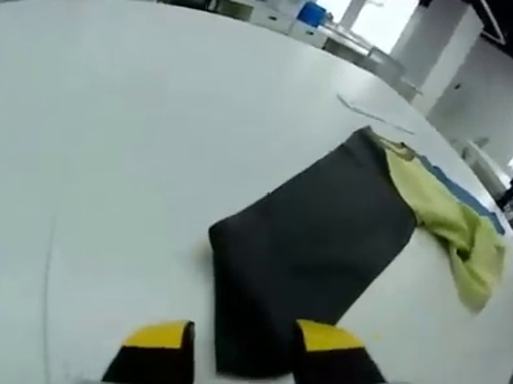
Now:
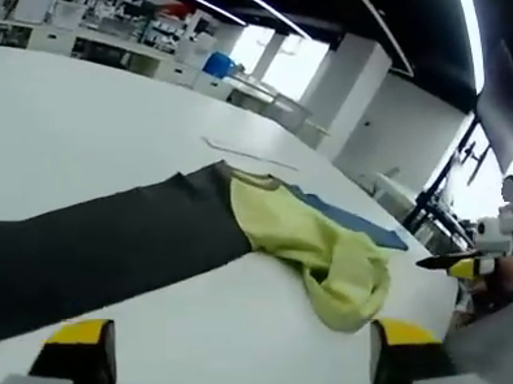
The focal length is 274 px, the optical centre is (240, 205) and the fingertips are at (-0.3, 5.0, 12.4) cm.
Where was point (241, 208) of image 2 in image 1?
[400, 181]
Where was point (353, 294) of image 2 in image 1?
[487, 279]
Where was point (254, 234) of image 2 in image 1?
[419, 211]
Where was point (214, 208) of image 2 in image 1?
[379, 181]
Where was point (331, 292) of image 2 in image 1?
[472, 273]
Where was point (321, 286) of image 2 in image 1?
[464, 266]
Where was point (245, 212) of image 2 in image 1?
[404, 186]
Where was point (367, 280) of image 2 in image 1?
[494, 267]
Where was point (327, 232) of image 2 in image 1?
[468, 216]
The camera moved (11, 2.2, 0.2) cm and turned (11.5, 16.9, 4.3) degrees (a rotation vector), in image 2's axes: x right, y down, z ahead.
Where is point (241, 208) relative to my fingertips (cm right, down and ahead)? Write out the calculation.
In image 1: (400, 181)
Lens distortion: too large to triangulate
Depth by eye ≈ 37.9 cm
Right of the camera = (x − centre x) × depth / focal length = (241 − 240) × 37.9 / 274 = 0.1 cm
Down from the camera = (y − centre y) × depth / focal length = (208 − 205) × 37.9 / 274 = 0.4 cm
Offset = (right, down, depth) − fingertips = (0.1, 0.4, 37.9) − (-0.3, 5.0, 12.4) = (0.4, -4.6, 25.5) cm
Would closing now pinch that exact spot? no
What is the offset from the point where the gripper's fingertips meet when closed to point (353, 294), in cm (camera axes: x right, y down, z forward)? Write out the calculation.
In image 1: (487, 279)
Lens distortion: too large to triangulate
Depth by eye ≈ 28.7 cm
Right of the camera ≈ 13.1 cm
Down from the camera ≈ 10.3 cm
Offset = (right, down, depth) − fingertips = (13.1, 10.3, 28.7) − (-0.3, 5.0, 12.4) = (13.4, 5.3, 16.3) cm
Would closing now pinch that exact spot? no
